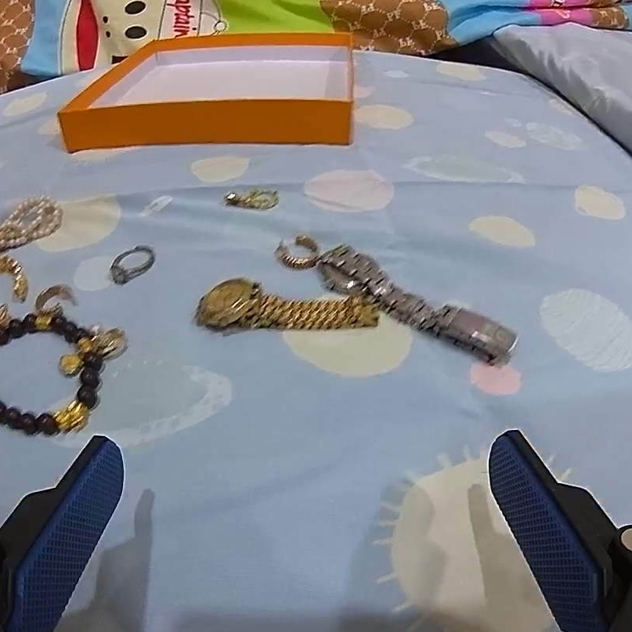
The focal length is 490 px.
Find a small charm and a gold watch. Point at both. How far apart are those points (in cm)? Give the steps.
Small charm: pixel (258, 199), depth ≈ 24.8 cm
Gold watch: pixel (236, 301), depth ≈ 18.5 cm
Offset in the image plane ≈ 5.4 cm
Depth offset = 24.8 − 18.5 = 6.3 cm
Straight-line distance = √(offset in the image plane² + depth offset²) = √(5.4² + 6.3²) = 8.3 cm
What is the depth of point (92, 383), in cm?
16.5
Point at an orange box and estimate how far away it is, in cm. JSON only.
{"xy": [289, 71], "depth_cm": 41.9}
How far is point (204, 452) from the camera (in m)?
0.149
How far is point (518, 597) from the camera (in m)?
0.111
